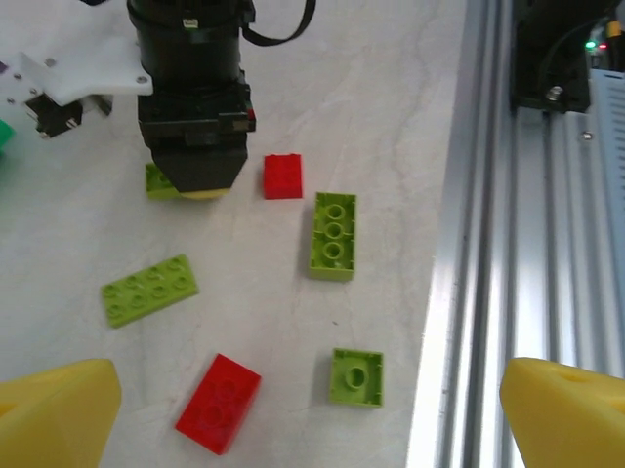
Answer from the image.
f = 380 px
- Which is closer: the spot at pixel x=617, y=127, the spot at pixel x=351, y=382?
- The spot at pixel x=351, y=382, by the look of it.
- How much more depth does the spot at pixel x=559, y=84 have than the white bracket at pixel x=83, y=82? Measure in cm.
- About 15.3 centimetres further away.
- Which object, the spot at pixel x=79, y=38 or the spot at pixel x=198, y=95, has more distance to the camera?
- The spot at pixel x=79, y=38 is deeper.
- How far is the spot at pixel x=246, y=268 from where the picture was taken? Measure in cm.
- About 28.8 centimetres.
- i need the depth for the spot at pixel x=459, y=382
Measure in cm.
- Looks like 25.3 centimetres.
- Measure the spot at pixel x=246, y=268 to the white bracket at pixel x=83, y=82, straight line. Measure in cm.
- Estimated: 15.6 centimetres.
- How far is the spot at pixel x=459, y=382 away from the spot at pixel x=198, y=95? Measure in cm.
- Just about 24.6 centimetres.
